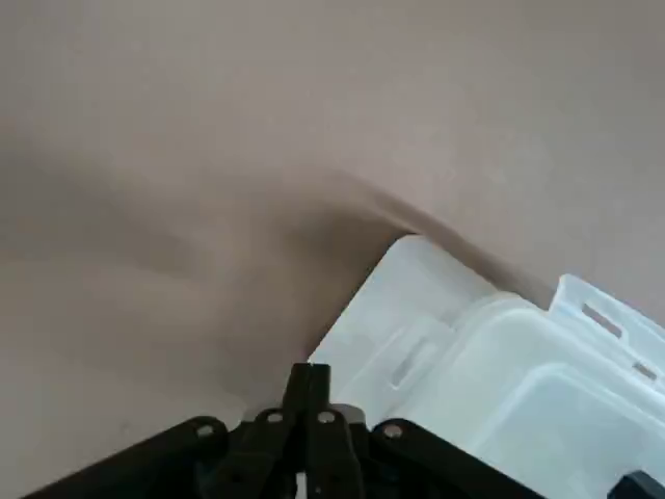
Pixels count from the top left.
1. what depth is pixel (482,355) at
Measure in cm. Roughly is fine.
16 cm
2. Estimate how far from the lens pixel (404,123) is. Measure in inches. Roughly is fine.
9 in
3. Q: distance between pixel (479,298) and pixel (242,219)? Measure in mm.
141 mm
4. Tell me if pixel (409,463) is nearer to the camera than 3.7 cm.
no
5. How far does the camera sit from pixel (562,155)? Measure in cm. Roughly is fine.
27 cm
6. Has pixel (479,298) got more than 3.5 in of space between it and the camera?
yes
